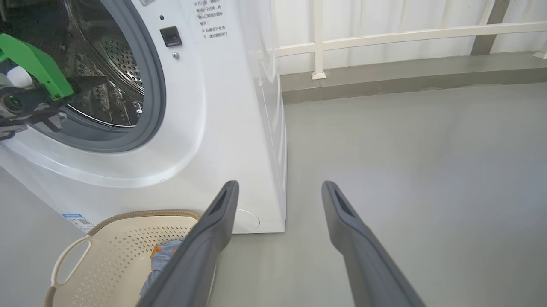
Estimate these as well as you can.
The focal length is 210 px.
distance from camera to the white rail near (384, 37) (millimetres) = 890
distance from camera to pixel (227, 89) (millimetres) = 269
distance from camera to pixel (402, 250) (millimetres) = 439
